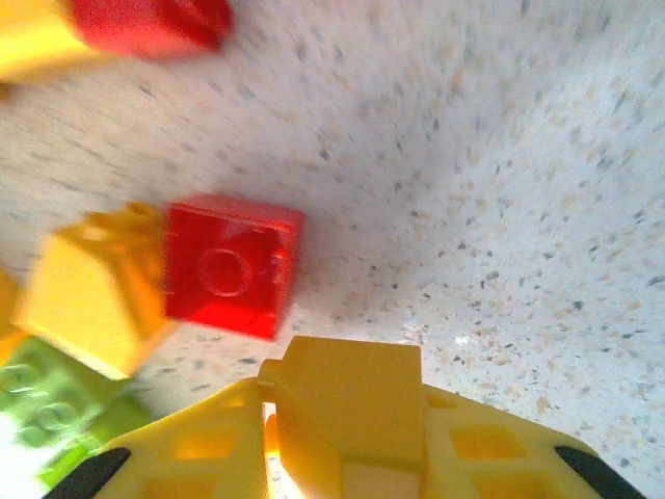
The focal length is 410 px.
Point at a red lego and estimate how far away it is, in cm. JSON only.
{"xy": [143, 28], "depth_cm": 8.0}
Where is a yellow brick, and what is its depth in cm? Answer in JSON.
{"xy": [94, 298], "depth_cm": 10.0}
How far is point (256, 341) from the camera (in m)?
0.13
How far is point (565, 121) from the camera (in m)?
0.10
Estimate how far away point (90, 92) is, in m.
0.12
